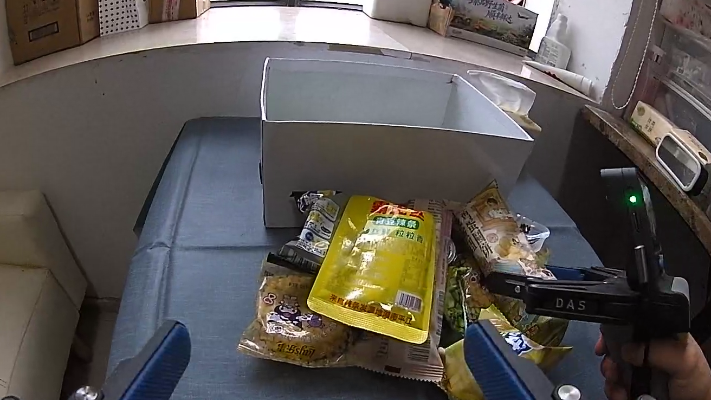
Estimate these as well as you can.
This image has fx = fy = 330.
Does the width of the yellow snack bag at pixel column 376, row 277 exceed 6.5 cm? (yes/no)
yes

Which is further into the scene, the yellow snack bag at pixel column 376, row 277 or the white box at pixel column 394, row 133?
white box

